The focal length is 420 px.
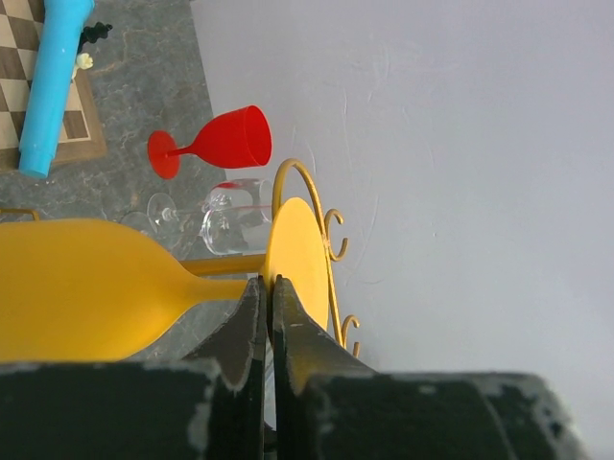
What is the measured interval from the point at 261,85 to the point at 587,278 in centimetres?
66.4

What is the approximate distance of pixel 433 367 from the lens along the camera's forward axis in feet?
2.79

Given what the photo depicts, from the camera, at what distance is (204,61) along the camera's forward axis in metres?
0.81

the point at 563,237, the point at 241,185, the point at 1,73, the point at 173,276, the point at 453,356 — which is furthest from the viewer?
the point at 453,356

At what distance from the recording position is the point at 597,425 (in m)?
0.79

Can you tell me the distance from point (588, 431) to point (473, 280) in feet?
1.17

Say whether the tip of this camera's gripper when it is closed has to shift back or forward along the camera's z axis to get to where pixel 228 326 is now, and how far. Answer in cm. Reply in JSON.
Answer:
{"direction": "back", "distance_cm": 5.4}

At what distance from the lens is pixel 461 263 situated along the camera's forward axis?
2.547ft

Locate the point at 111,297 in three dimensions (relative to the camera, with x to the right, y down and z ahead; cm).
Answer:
(-8.0, 2.8, 16.5)

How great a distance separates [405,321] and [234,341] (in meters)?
0.80

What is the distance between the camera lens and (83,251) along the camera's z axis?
0.17 metres

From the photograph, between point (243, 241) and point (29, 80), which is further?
point (243, 241)

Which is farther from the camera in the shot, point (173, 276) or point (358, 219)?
point (358, 219)

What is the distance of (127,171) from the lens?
1.814 feet

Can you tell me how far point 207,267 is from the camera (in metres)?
0.23

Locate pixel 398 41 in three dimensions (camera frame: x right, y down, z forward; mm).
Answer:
(152, -316, 708)

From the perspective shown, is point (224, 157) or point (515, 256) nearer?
point (224, 157)

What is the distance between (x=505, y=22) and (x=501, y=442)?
2.524 feet

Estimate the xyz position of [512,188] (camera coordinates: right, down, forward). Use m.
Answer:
(0.343, -0.070, 0.721)

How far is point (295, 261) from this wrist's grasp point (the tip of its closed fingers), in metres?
0.02

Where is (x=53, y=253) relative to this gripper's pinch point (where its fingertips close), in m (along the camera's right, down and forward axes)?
(-0.093, -0.009, 0.017)

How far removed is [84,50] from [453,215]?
62.9 cm

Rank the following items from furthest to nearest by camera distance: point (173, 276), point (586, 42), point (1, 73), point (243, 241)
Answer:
1. point (586, 42)
2. point (243, 241)
3. point (1, 73)
4. point (173, 276)

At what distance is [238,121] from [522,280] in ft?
1.85

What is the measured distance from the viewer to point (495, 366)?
0.81 meters

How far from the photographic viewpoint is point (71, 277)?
16.2 cm

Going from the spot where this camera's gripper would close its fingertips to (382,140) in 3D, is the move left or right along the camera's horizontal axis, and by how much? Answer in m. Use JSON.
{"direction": "right", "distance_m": 0.146}
